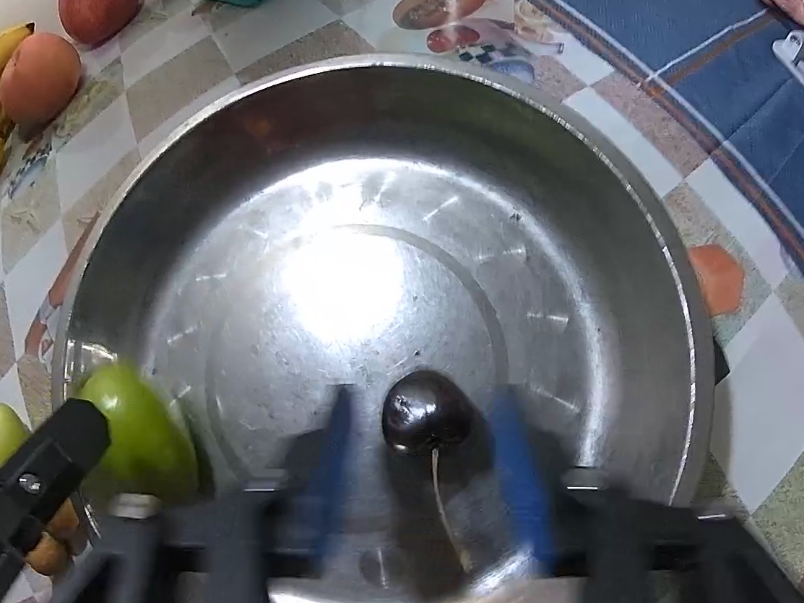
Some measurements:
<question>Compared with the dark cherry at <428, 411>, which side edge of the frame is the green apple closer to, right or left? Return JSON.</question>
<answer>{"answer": "left"}</answer>
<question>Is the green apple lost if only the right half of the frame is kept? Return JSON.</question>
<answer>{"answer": "yes"}</answer>
